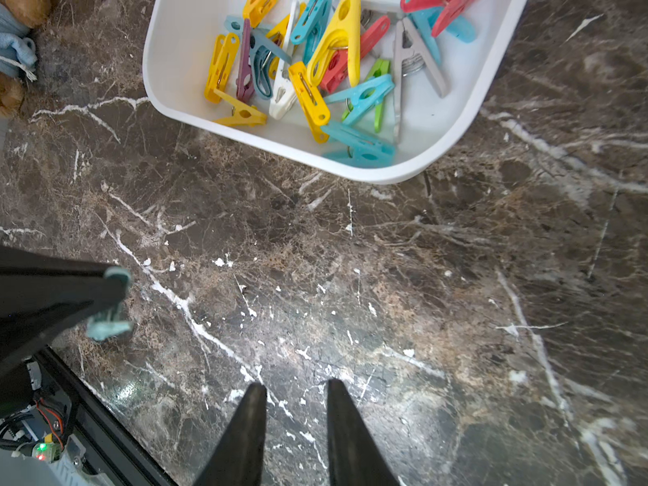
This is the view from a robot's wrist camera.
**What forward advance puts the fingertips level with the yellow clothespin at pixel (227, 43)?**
around 8.9 inches

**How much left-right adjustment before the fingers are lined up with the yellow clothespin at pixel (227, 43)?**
2.4 inches left

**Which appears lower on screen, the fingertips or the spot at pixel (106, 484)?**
the spot at pixel (106, 484)

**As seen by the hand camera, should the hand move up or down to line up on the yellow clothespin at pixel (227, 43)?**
up

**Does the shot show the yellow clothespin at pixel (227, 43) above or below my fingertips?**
above

